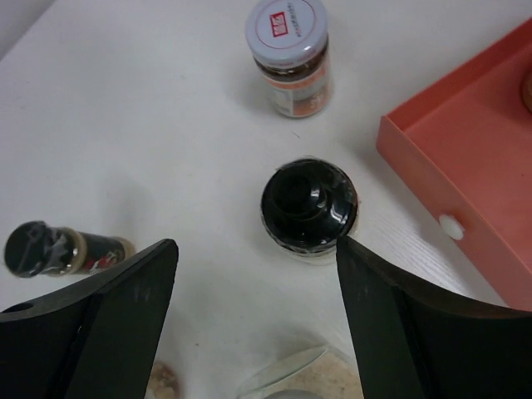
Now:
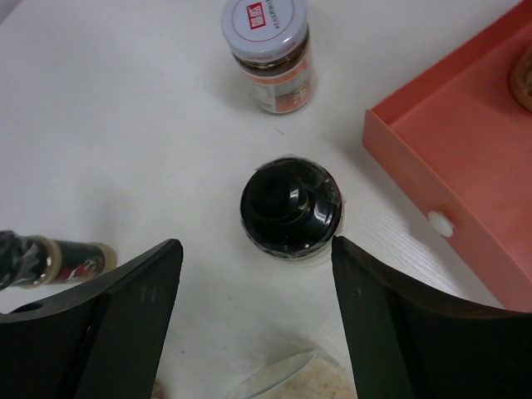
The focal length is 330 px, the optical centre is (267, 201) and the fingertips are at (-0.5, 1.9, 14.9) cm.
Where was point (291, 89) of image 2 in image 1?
[309, 94]
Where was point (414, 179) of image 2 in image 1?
[426, 183]
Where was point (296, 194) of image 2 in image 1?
[316, 192]
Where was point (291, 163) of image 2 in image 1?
[311, 164]
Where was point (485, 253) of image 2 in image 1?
[493, 256]
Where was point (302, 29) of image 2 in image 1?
[323, 38]
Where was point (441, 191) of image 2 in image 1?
[453, 195]
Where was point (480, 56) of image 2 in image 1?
[493, 66]
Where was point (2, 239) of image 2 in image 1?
[35, 229]
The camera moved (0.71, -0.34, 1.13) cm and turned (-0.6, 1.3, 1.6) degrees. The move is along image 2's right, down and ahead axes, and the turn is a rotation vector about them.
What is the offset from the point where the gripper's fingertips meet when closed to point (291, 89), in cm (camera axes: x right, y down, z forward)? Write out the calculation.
In image 1: (309, 94)
Lens distortion: small
Corrected for the turn = (309, 94) rotated by (0.6, -1.3, -1.6) degrees = (298, 89)
Parallax in x = 298 - 291 = 7 px, too small to triangulate
Estimated depth: about 27.1 cm
Right of the camera = (x - centre x) * depth / focal length = (291 - 267) * 27.1 / 330 = 2.0 cm
Down from the camera = (y - centre y) * depth / focal length = (89 - 201) * 27.1 / 330 = -9.2 cm
From the fingertips = (right, down, depth) - fingertips = (2.0, -9.2, 27.1) - (-0.5, 1.9, 14.9) = (2.5, -11.1, 12.2) cm
Between the fingers? no
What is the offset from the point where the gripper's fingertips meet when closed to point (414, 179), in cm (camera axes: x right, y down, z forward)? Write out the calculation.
In image 1: (426, 183)
Lens distortion: small
Corrected for the turn = (426, 183) rotated by (0.6, -1.3, -1.6) degrees = (416, 175)
Parallax in y = 175 - 179 = -4 px, too small to triangulate
Estimated depth: about 23.6 cm
Right of the camera = (x - centre x) * depth / focal length = (414 - 267) * 23.6 / 330 = 10.5 cm
Down from the camera = (y - centre y) * depth / focal length = (179 - 201) * 23.6 / 330 = -1.6 cm
From the fingertips = (right, down, depth) - fingertips = (10.5, -1.6, 23.6) - (-0.5, 1.9, 14.9) = (11.0, -3.5, 8.7) cm
Between the fingers? no
